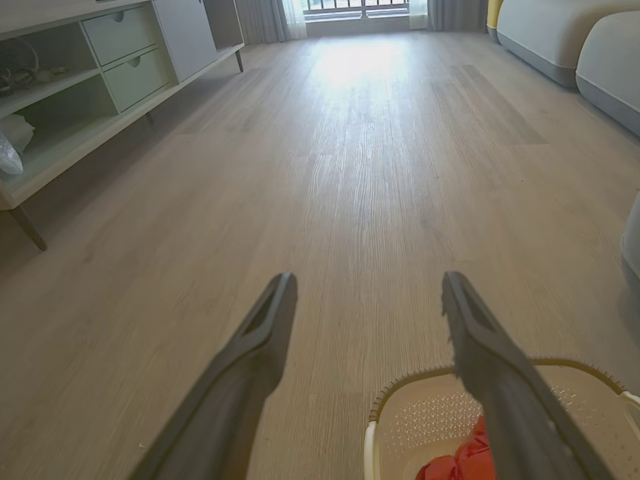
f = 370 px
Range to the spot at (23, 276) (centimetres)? Around 104 centimetres.
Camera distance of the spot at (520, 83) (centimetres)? Around 175 centimetres.
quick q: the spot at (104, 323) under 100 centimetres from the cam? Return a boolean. True
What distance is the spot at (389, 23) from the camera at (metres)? Around 3.30 metres.
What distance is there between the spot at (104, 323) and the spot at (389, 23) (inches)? Around 136 inches.
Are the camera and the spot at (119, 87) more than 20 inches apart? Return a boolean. True
